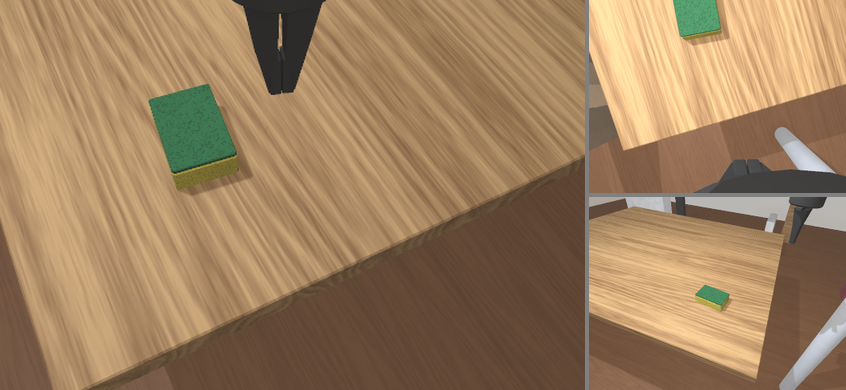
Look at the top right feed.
Operator: how far is it pixel (x=844, y=113) to the sponge at (x=694, y=2)
I need it in centimeters. Leave out the unit.
Robot: 120.2
Operator: how far is it pixel (x=838, y=48) to pixel (x=709, y=143)
I need it in centimeters. Leave out the unit.
Robot: 103.5
Operator: how far is it pixel (x=677, y=121) to pixel (x=635, y=191)
I need it in centimeters. Leave out the unit.
Robot: 118.0
Operator: how far is it pixel (x=796, y=49) to pixel (x=632, y=119)
I need it in centimeters. Leave out the unit.
Robot: 34.6
Operator: Which is farther out, pixel (x=844, y=113) or pixel (x=838, y=48)?
Robot: pixel (x=844, y=113)
Operator: how much deeper in the frame is pixel (x=709, y=143) than pixel (x=677, y=121)
I need it in centimeters. Leave out the unit.
Robot: 88.3
